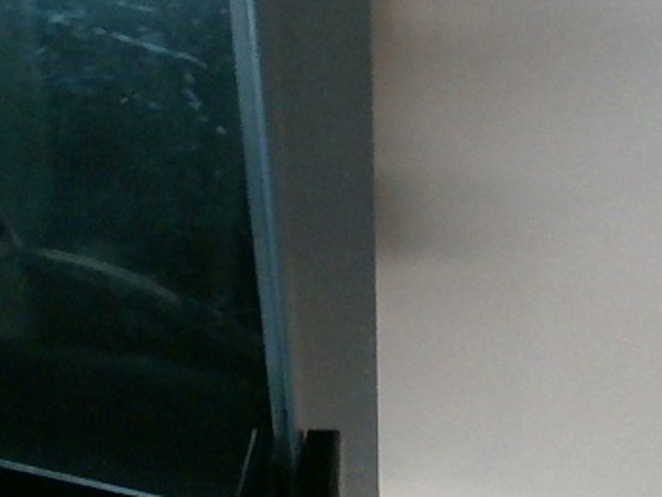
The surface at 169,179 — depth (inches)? about 9.1 inches
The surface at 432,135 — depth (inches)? about 10.7 inches
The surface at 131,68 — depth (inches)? about 8.6 inches
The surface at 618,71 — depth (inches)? about 9.7 inches
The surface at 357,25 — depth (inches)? about 6.9 inches
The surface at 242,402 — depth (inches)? about 10.2 inches
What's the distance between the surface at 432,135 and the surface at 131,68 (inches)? about 4.4 inches
